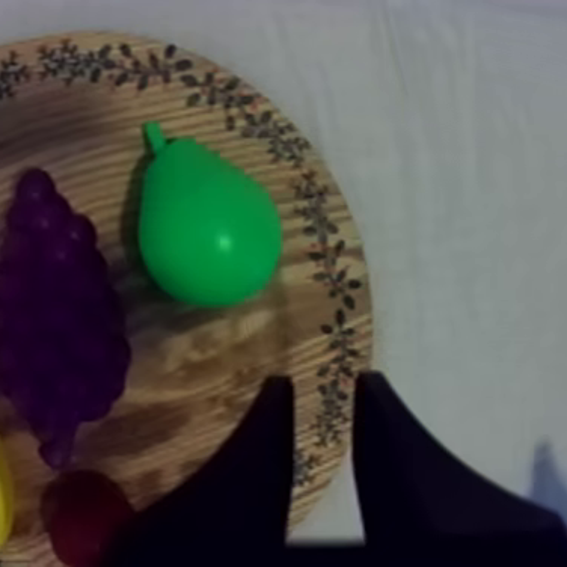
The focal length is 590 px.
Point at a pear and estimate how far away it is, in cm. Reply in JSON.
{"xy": [205, 234], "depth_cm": 26.7}
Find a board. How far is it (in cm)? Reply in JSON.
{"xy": [331, 287], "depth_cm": 35.0}
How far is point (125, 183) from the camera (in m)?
0.30
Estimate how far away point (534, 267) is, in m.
0.43
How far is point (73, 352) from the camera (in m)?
0.25
